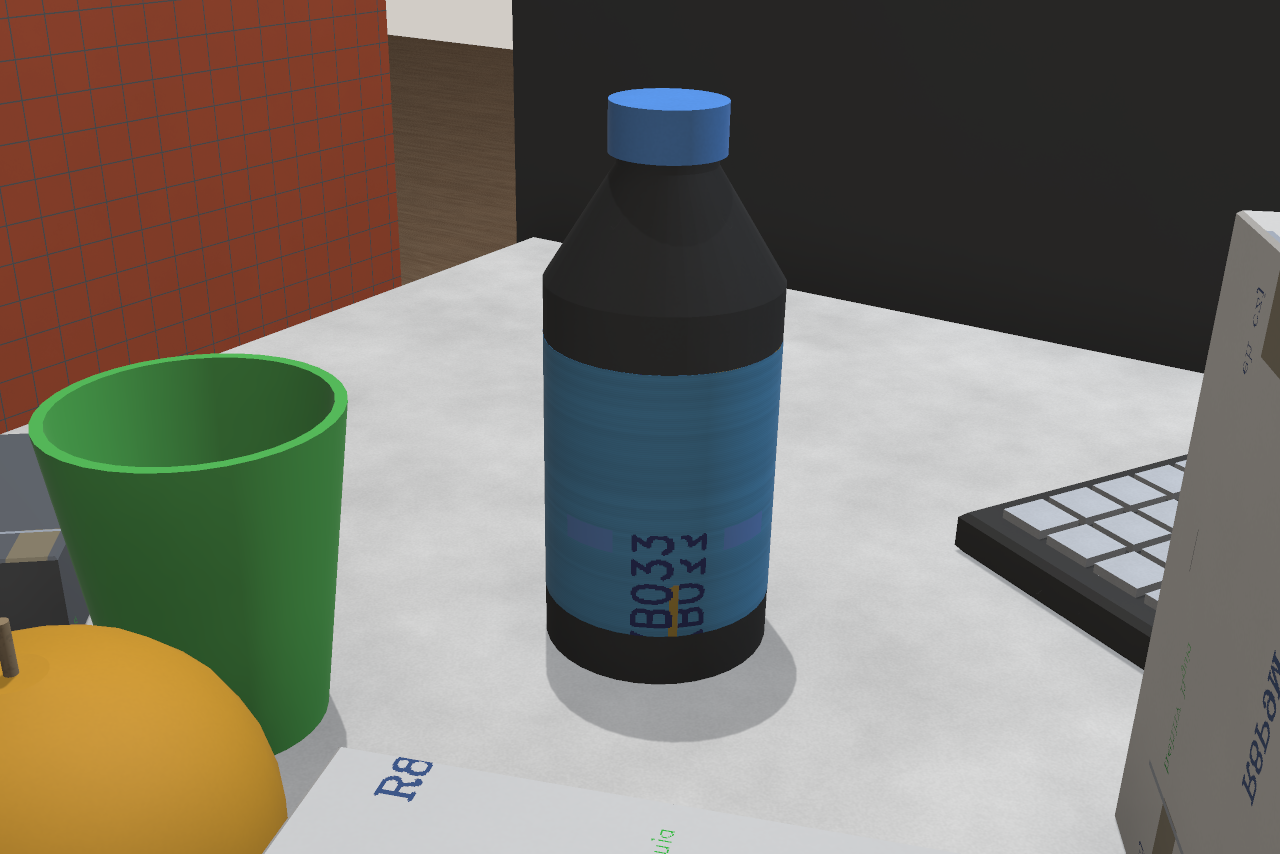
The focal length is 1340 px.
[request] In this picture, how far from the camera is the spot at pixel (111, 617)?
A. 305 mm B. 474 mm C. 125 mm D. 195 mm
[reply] A.
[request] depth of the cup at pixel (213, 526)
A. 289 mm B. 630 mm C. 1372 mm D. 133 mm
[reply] A.
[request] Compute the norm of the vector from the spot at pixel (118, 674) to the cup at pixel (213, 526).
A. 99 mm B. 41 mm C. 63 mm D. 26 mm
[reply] C.
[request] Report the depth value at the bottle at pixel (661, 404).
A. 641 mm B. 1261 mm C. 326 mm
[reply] C.
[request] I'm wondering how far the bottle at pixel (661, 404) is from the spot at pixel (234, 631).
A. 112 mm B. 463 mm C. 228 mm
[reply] A.
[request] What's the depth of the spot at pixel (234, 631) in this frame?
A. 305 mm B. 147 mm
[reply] A.
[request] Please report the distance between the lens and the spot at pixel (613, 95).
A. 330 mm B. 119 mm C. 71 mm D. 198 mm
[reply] A.
